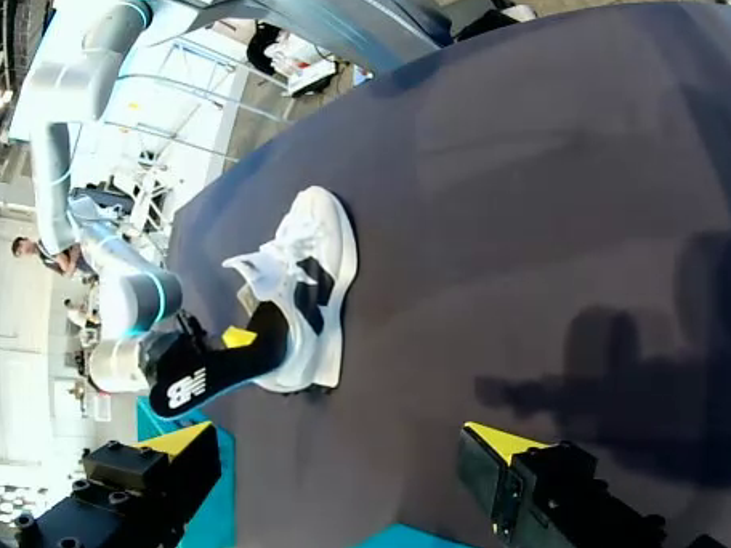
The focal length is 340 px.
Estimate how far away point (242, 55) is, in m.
2.662
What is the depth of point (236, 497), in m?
0.619
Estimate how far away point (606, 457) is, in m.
0.206
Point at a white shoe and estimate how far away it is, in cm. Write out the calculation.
Pixel: (302, 269)
Endpoints: (281, 221), (324, 387)
Span in the image = sqrt((324 - 281)^2 + (387 - 221)^2) = 171 px
Actual span ≈ 22.8 cm
Depth = focal length * actual span / span in the image = 340 * 22.8 / 171 = 45.3 cm
